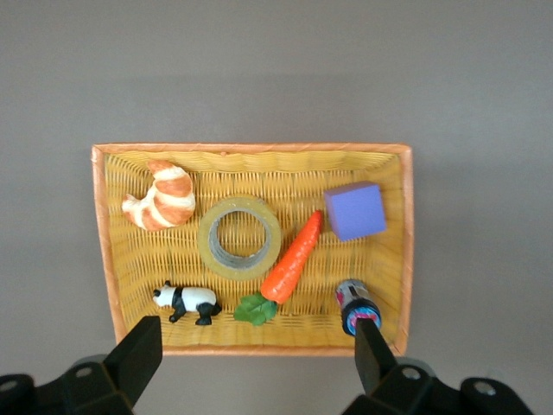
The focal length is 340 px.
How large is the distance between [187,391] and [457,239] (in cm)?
48.3

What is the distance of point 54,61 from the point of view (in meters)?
0.447

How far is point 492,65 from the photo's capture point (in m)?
0.453

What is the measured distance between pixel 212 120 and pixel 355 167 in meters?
0.206

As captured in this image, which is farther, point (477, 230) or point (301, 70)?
point (477, 230)

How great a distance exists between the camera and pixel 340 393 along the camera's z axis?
21.21 inches

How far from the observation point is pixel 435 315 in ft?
1.691

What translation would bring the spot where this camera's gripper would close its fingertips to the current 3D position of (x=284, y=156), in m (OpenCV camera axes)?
(0.017, -0.131, 0.261)

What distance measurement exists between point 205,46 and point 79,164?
9.54 inches

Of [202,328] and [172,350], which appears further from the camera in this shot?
[202,328]

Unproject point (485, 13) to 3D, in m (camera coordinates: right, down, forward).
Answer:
(0.274, -0.263, 0.442)

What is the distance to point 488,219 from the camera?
49.0cm

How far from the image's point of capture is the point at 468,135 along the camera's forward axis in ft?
1.539

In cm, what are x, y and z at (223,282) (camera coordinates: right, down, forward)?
(-8.3, 10.5, 49.6)

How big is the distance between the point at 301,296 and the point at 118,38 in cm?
43.9

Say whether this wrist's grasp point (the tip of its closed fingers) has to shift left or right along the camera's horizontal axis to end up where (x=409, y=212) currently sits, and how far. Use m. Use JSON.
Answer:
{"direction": "right", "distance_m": 0.173}

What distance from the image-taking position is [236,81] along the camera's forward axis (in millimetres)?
454

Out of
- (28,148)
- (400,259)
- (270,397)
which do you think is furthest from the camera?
(270,397)

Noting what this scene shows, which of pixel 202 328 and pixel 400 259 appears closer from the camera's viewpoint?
pixel 400 259

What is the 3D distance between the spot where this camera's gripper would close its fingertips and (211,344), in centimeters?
32.8

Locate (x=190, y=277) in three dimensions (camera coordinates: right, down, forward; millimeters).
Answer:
(-131, 98, 495)

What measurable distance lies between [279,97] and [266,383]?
43.9cm

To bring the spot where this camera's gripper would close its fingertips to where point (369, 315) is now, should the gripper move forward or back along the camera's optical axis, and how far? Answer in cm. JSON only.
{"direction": "forward", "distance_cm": 25.3}

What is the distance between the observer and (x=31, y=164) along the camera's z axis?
470 millimetres

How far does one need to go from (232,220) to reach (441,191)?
305 mm

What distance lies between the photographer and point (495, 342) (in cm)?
52.4

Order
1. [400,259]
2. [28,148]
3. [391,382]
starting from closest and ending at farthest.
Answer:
1. [391,382]
2. [400,259]
3. [28,148]
